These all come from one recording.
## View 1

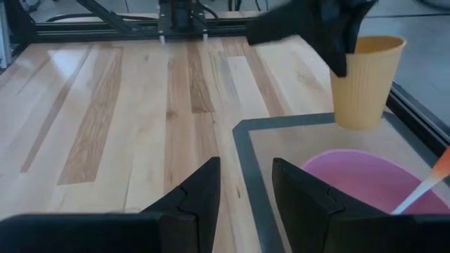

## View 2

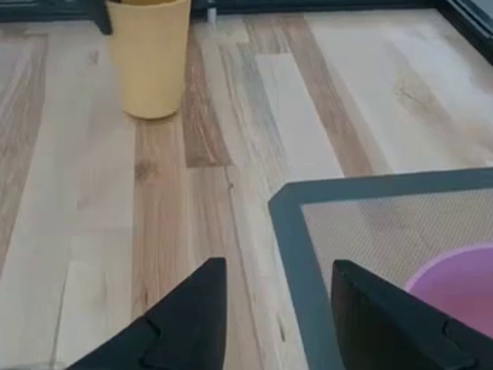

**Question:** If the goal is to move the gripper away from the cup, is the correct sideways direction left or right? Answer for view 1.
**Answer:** left

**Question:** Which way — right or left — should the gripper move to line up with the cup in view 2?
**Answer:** left

